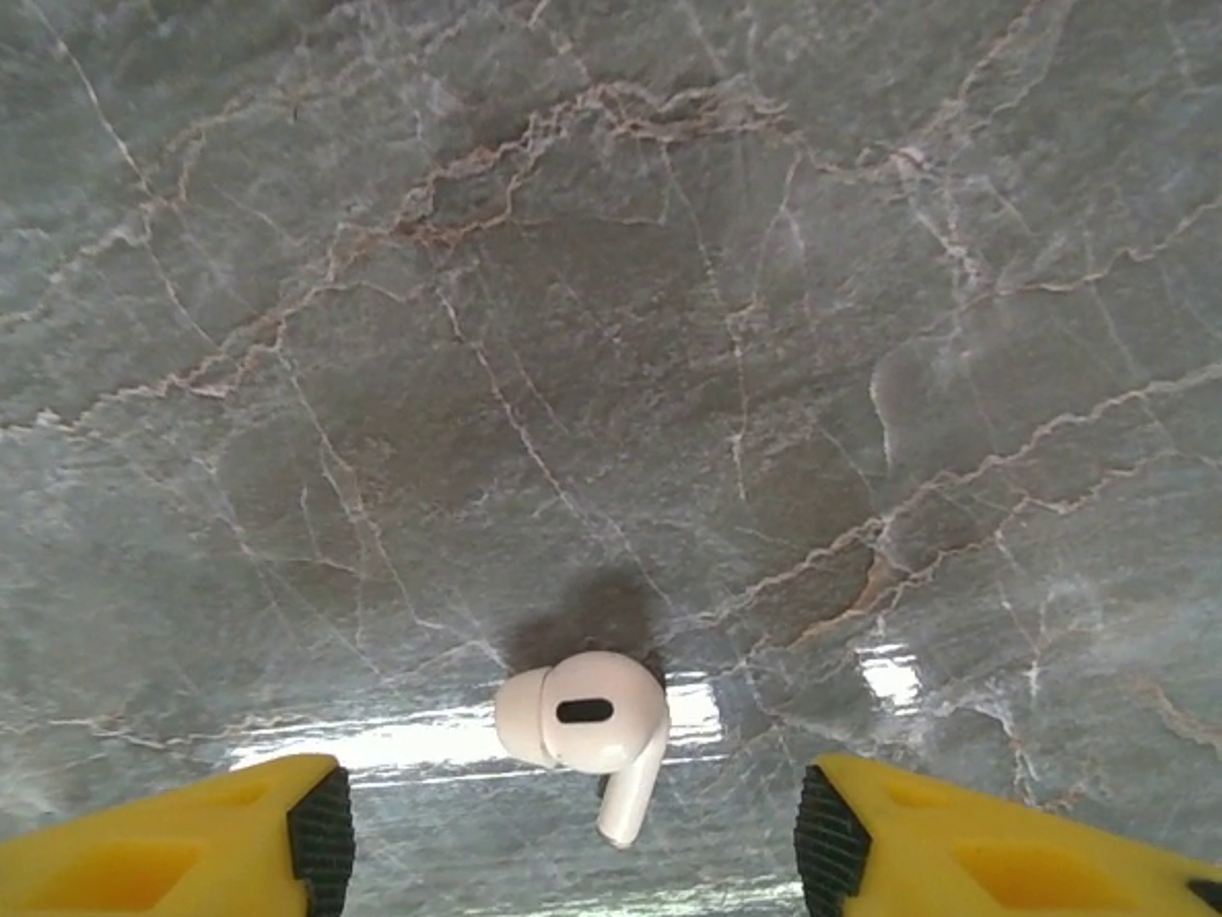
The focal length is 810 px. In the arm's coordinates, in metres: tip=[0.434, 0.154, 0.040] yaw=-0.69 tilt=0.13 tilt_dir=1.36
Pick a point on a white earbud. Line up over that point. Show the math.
White earbud: pixel (592, 716)
Where the gripper would land: (577, 753)
Error right in the image ≈ 0.001 m
Error up in the image ≈ 0.005 m
Image right, in the arm's axes = (cos(yaw), sin(yaw)) = (cos(-0.69), sin(-0.69)) = (0.771, -0.637)
Image up, in the arm's axes = (-sin(yaw), cos(yaw)) = (0.637, 0.771)
Move = error right · image right + error up · image up = 0.001 · (0.771, -0.637) + 0.005 · (0.637, 0.771) = (0.004, 0.003) m
New position = tip + move = (0.434, 0.154) + (0.004, 0.003) = (0.438, 0.157) m
Length of the move = √(0.004² + 0.003²) = 0.005 m
Lined up before the move (within 0.02 m)? 0.005 < 0.02, so yes
